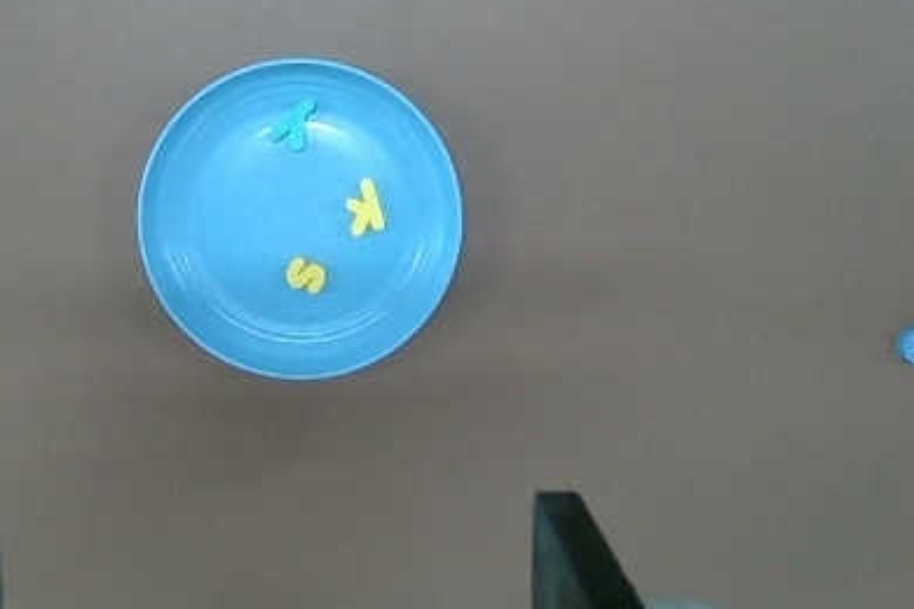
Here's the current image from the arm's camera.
Distance between end-effector fingertips and the blue plate near (301, 211) in cm? A rough figure will do. 41 centimeters
